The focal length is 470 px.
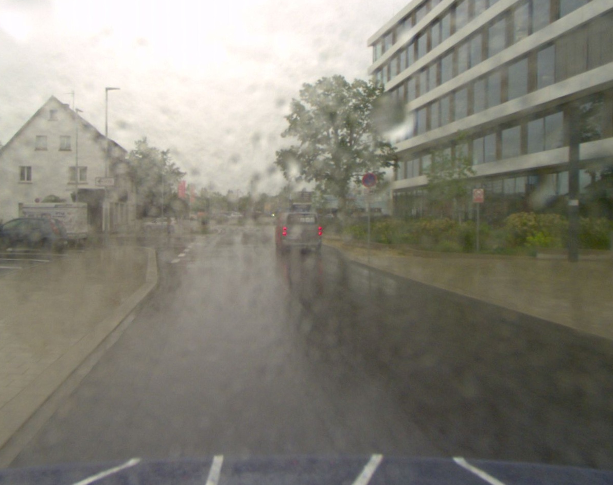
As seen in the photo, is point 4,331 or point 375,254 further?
point 375,254

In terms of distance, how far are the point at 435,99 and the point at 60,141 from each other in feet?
123

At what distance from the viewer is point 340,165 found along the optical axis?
4213 centimetres

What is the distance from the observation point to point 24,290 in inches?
383

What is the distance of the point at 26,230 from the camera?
1721 centimetres

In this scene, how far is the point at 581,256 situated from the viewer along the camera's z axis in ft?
51.0

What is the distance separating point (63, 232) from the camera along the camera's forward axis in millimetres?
18001

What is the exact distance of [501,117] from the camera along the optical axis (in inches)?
1608

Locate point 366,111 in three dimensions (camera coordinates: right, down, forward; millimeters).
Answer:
(5189, -12374, 45508)

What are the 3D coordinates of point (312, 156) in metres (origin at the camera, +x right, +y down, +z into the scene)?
(0.16, -7.68, 42.49)

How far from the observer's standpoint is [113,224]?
4000cm

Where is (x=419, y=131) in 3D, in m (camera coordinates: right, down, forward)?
(12.23, -12.77, 56.58)

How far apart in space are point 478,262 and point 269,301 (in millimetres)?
9590

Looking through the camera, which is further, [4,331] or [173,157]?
[173,157]

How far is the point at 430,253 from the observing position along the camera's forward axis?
1809 cm

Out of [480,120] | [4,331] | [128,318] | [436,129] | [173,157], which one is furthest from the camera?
[173,157]

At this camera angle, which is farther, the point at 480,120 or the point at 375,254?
the point at 480,120

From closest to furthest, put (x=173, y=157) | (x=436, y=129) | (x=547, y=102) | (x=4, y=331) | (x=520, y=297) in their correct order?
1. (x=4, y=331)
2. (x=520, y=297)
3. (x=547, y=102)
4. (x=436, y=129)
5. (x=173, y=157)

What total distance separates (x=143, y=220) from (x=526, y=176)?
135ft

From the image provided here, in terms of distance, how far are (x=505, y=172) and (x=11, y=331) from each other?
1670 inches

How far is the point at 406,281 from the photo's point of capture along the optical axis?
40.8 ft

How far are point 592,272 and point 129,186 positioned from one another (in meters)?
41.8

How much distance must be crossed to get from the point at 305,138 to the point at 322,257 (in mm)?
22151
